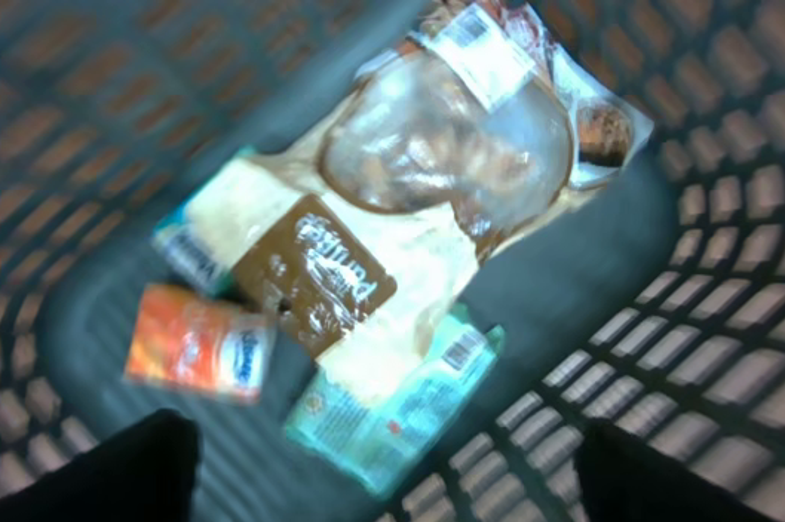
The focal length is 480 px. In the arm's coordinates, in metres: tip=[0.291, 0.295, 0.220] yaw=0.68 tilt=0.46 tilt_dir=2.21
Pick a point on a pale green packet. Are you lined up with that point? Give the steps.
Pale green packet: at (376, 439)
Where the gripper would land: (374, 332)
Gap right in the picture ≈ 0.001 m
Gap up in the picture ≈ -0.060 m
Picture right, in the arm's axes = (cos(yaw), sin(yaw)) = (cos(0.68), sin(0.68)) = (0.778, 0.629)
Picture up, in the arm's axes = (-sin(yaw), cos(yaw)) = (-0.629, 0.778)
Move = gap right × picture right + gap up × picture up = 0.001 × (0.778, 0.629) + (-0.060) × (-0.629, 0.778) = (0.039, -0.046) m
New position = tip + move = (0.291, 0.295) + (0.039, -0.046) = (0.330, 0.249) m
Distance to move = √(0.039² + (-0.046)²) = 0.060 m
Lined up (within 0.02 m)? 0.060 ≥ 0.02, so no
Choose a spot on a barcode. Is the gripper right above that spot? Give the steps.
Barcode: at (468, 346)
Where the gripper would land: (374, 332)
Gap right in the picture ≈ 0.054 m
Gap up in the picture ≈ -0.009 m
Picture right, in the arm's axes = (cos(yaw), sin(yaw)) = (cos(0.68), sin(0.68)) = (0.778, 0.629)
Picture up, in the arm's axes = (-sin(yaw), cos(yaw)) = (-0.629, 0.778)
Move = gap right × picture right + gap up × picture up = 0.054 × (0.778, 0.629) + (-0.009) × (-0.629, 0.778) = (0.048, 0.027) m
New position = tip + move = (0.291, 0.295) + (0.048, 0.027) = (0.339, 0.322) m
Distance to move = √(0.048² + 0.027²) = 0.055 m
Lined up (within 0.02 m)? 0.055 ≥ 0.02, so no
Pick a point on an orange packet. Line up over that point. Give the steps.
Orange packet: at (201, 343)
Where the gripper would land: (374, 332)
Gap right in the picture ≈ -0.096 m
Gap up in the picture ≈ -0.007 m
Picture right, in the arm's axes = (cos(yaw), sin(yaw)) = (cos(0.68), sin(0.68)) = (0.778, 0.629)
Picture up, in the arm's axes = (-sin(yaw), cos(yaw)) = (-0.629, 0.778)
Move = gap right × picture right + gap up × picture up = -0.096 × (0.778, 0.629) + (-0.007) × (-0.629, 0.778) = (-0.070, -0.066) m
New position = tip + move = (0.291, 0.295) + (-0.070, -0.066) = (0.221, 0.229) m
Distance to move = √((-0.070)² + (-0.066)²) = 0.096 m
Lined up before moving (within 0.02 m)? 0.096 ≥ 0.02, so no
